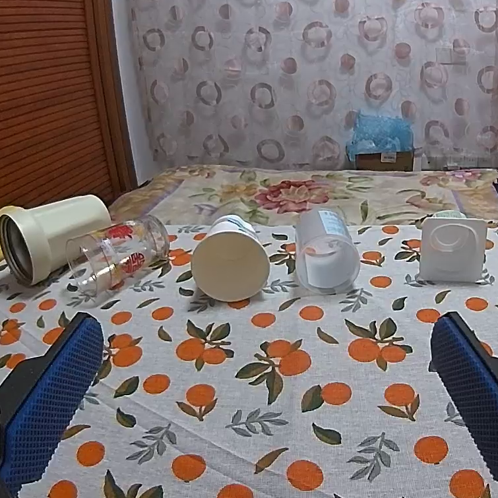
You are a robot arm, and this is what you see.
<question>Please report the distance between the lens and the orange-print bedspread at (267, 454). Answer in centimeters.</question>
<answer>21.3cm.</answer>
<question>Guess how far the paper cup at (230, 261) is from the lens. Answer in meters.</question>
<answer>0.364m.</answer>
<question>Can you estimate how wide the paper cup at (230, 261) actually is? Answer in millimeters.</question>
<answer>70mm.</answer>
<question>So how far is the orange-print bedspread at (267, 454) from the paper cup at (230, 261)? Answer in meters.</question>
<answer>0.185m.</answer>
